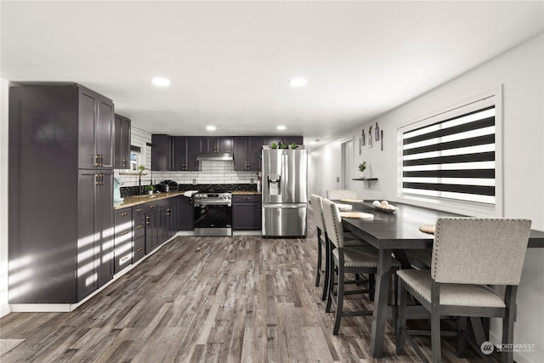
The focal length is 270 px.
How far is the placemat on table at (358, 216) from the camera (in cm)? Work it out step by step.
Opposite edges: (340, 214), (373, 216)
Physical size: about 29.2 cm
Apparent size = sqrt((373 - 340)^2 + (216 - 214)^2) = 33 px
Distance = focal length * physical size / apparent size = 270 * 29.2 / 33 = 238.9 cm
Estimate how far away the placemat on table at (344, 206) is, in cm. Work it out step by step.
Opposite edges: (336, 206), (352, 206)
Physical size: about 16.9 cm
Apparent size = 352 - 336 = 16 px
Distance = focal length * physical size / apparent size = 270 * 16.9 / 16 = 285.2 cm
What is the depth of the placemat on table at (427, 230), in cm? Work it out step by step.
Opposite edges: (419, 227), (435, 230)
Physical size: about 10.9 cm
Apparent size = sqrt((435 - 419)^2 + (230 - 227)^2) = 16 px
Distance = focal length * physical size / apparent size = 270 * 10.9 / 16 = 183.9 cm
